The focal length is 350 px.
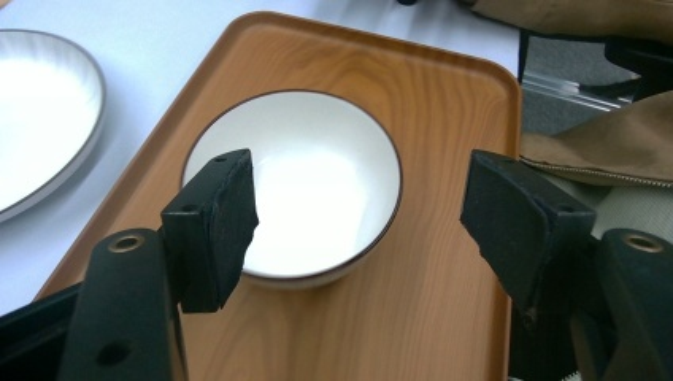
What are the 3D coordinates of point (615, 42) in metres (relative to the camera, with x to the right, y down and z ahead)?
(0.268, -0.143, 0.329)

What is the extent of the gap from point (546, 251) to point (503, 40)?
1.093ft

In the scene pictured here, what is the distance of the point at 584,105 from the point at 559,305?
138.2cm

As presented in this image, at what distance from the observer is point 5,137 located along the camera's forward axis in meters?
0.263

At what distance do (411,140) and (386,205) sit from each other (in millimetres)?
110

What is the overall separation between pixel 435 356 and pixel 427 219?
8.7cm

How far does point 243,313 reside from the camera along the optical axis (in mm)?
208

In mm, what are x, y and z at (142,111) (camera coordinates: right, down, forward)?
(-161, -65, 284)

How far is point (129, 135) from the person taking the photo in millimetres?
272

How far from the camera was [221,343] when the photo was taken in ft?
0.654

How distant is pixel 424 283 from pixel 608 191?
0.167 meters

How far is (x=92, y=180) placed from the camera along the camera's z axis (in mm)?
251

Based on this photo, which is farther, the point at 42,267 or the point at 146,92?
the point at 146,92

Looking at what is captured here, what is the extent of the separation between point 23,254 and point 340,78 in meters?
0.264

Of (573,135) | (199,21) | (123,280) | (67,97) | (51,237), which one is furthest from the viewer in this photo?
(199,21)

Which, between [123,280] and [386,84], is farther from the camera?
[386,84]

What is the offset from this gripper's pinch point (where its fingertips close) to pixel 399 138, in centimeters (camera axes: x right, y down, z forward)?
(4.5, -3.7, 16.7)

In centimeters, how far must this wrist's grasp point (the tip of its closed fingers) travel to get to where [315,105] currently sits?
11.6

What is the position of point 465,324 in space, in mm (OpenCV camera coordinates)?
(79, 82, 209)

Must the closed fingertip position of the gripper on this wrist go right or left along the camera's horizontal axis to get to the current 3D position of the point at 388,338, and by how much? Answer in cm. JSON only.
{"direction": "right", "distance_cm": 2.6}

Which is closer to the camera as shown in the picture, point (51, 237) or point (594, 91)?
point (51, 237)

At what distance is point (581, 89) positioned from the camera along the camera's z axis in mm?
1183

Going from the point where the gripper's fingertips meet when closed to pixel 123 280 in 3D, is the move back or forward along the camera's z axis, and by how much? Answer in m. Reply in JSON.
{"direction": "back", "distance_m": 0.047}

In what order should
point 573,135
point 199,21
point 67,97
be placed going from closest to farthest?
point 67,97, point 573,135, point 199,21

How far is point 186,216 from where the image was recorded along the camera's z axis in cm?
7.2

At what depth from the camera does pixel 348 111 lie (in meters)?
0.207

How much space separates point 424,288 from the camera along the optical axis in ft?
0.718
